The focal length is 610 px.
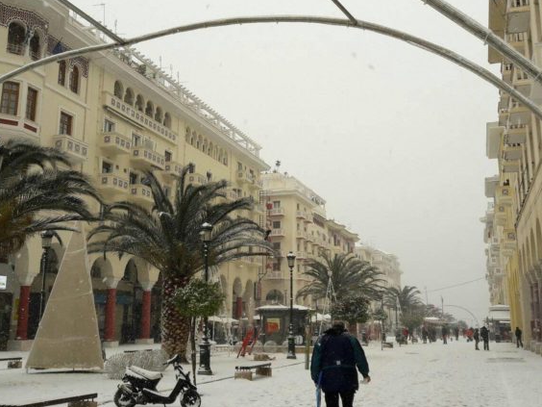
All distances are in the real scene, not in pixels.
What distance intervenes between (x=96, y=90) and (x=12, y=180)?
23.2 m

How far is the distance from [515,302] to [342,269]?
46.1 ft

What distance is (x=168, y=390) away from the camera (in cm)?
1200

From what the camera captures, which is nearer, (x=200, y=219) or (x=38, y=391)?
(x=38, y=391)

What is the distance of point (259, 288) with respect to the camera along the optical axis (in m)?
62.4

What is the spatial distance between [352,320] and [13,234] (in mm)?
25571

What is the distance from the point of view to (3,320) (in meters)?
30.4

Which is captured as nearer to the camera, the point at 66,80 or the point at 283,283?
the point at 66,80

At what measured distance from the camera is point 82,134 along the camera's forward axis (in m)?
35.4

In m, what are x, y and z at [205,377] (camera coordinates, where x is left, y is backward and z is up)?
(1.83, -17.23, -4.86)

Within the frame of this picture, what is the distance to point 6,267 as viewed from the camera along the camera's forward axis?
29737 mm

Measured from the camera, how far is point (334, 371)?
7.14 metres

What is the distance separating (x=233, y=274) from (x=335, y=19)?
49.0m

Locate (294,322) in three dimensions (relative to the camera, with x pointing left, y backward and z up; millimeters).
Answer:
(-1287, -33399, -6483)

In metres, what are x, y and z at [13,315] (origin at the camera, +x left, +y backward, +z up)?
(12.62, -30.55, -5.47)

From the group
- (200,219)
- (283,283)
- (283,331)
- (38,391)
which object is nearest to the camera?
(38,391)

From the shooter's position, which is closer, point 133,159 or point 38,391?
point 38,391

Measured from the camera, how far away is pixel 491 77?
243 inches

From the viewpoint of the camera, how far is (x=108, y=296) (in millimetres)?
36164

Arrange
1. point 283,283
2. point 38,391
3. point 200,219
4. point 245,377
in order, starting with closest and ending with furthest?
1. point 38,391
2. point 245,377
3. point 200,219
4. point 283,283

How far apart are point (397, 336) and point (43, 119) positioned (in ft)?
126

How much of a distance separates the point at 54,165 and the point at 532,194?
18633 mm

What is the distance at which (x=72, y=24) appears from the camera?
33.5 meters
